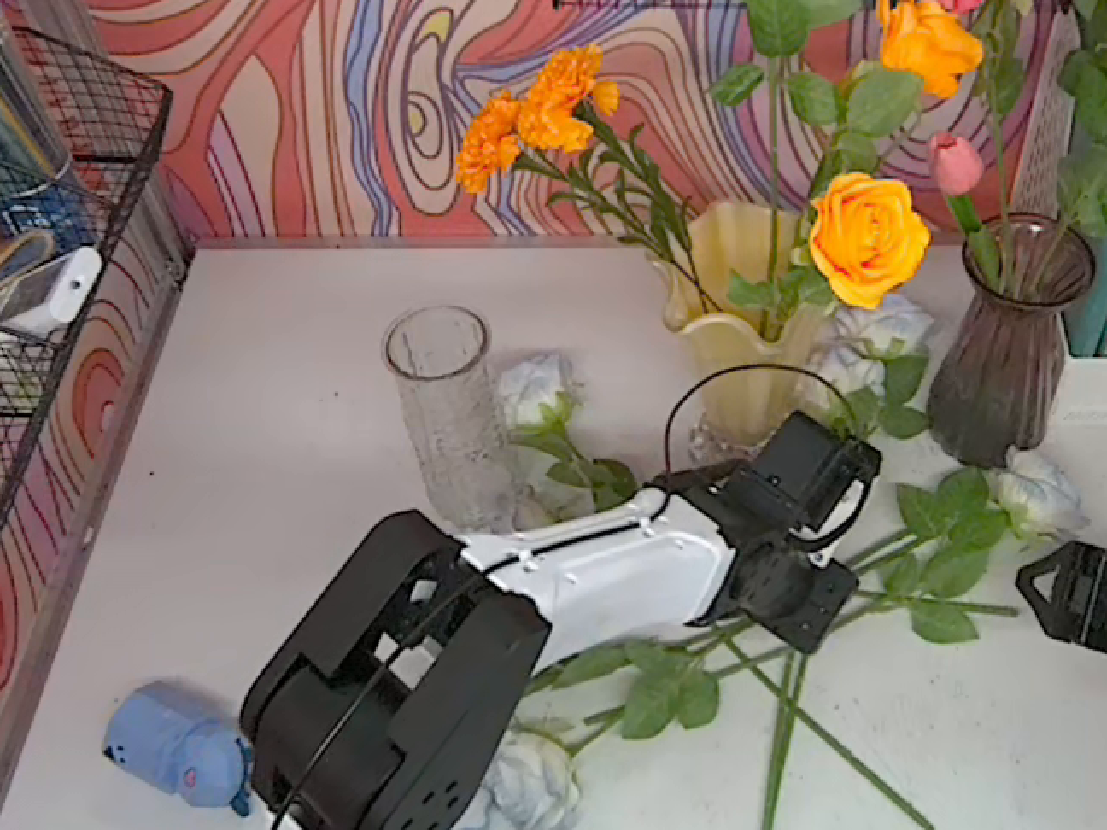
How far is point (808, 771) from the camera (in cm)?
89.7
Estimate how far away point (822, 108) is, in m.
0.837
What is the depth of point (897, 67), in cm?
79.7
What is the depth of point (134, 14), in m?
1.065
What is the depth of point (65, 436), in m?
1.074
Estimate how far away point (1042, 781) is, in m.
0.895
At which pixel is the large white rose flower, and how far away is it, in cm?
(942, 526), 100.3 cm
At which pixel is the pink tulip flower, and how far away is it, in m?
(959, 166), 0.852 m
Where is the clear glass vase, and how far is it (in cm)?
(445, 376), 88.3 cm
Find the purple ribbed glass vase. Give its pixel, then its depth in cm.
(1001, 374), 97.3 cm
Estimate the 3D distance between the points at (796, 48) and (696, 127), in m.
0.356
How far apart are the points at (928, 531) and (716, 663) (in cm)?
20.1
